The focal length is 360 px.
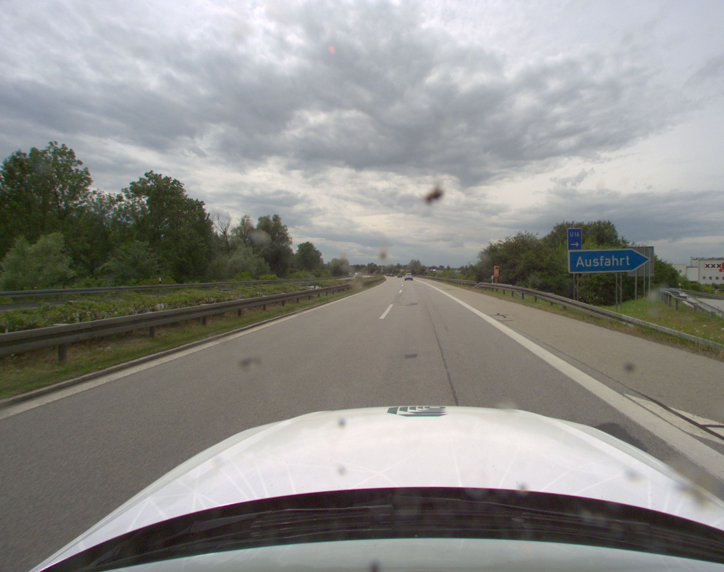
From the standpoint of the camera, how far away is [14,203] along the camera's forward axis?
158ft

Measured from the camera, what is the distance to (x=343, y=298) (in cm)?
2541

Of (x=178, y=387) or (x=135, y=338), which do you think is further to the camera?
(x=135, y=338)

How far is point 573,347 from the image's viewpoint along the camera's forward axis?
6.50 m

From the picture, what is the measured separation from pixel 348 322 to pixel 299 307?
5745mm

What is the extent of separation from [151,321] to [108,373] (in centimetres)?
187

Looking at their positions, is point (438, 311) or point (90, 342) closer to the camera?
point (90, 342)

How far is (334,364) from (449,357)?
2.06 metres

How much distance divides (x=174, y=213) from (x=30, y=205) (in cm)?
2086

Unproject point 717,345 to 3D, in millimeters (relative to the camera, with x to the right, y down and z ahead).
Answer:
(6322, 1061, 5504)

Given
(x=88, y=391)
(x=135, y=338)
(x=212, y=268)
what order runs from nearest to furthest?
(x=88, y=391) < (x=135, y=338) < (x=212, y=268)

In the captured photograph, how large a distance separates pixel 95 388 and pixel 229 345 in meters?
3.10

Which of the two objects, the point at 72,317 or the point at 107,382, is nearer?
the point at 107,382

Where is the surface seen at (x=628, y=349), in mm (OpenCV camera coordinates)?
(5061, 1197, 6105)

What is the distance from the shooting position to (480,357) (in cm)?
621

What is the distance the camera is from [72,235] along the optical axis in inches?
1878

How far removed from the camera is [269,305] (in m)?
16.2

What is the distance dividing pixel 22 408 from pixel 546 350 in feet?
25.5

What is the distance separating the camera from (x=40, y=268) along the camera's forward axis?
28.4 meters

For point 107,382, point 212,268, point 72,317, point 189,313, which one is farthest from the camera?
point 212,268

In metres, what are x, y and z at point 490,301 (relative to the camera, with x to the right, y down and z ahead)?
(6.87, 0.82, 18.04)

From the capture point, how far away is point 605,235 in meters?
35.0

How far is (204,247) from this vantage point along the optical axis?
8140cm
